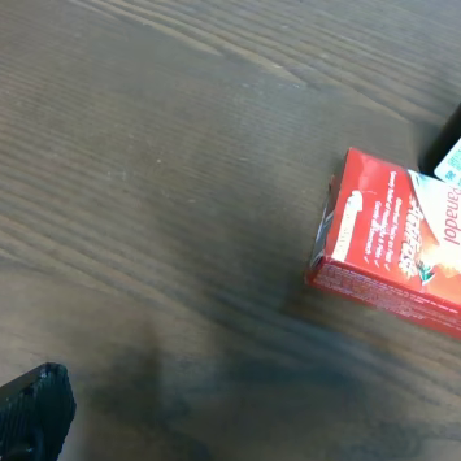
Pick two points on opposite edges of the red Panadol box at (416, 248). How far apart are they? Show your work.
Real size ≈ 7.1 cm
Edge pixels: (393, 312), (440, 182)
Size in the image = √((440 - 393)² + (312 - 182)²) = 138 px
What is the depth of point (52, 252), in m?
0.198
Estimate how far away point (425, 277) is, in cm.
19.1
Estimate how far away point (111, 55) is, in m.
0.270
